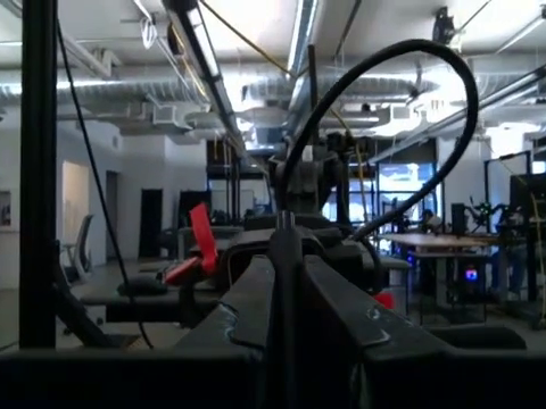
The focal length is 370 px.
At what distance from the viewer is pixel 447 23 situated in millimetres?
3447

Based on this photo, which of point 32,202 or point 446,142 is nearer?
point 32,202

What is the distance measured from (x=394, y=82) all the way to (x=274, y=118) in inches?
57.99

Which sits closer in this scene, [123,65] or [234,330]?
[234,330]

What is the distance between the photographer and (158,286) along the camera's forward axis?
0.874 metres

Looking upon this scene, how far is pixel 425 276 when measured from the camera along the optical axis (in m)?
4.005

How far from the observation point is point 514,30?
12.334ft

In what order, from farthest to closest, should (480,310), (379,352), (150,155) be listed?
(150,155) > (480,310) > (379,352)

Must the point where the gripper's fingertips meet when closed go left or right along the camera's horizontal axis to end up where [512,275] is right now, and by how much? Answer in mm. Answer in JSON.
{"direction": "right", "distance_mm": 2397}

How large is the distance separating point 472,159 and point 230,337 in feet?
17.740

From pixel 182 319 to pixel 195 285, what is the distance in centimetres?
9.6

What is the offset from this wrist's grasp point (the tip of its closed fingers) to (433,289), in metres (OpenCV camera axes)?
(1.656, 0.862, 3.808)

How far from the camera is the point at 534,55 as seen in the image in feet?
13.608

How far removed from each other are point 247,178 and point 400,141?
2.185m

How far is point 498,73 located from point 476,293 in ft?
7.747

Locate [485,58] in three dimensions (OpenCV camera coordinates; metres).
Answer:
(2.288, -1.581, 4.121)

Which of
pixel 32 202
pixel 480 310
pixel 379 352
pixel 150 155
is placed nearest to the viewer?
pixel 379 352

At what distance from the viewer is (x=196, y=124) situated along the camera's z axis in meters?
4.915

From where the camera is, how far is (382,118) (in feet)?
16.628

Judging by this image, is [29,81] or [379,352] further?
[29,81]

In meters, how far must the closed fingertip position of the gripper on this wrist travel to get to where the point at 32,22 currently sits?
0.577

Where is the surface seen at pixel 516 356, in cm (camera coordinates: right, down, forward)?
(2.3, 1.4, 3.6)

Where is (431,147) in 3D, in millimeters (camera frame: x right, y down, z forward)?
(2129, -772, 5111)

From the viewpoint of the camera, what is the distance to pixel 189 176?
4.971m

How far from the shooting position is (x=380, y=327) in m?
0.065

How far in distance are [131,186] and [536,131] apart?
17.538 feet

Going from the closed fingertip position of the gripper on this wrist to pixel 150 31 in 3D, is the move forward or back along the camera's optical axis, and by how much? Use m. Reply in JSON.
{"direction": "forward", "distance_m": 3.361}
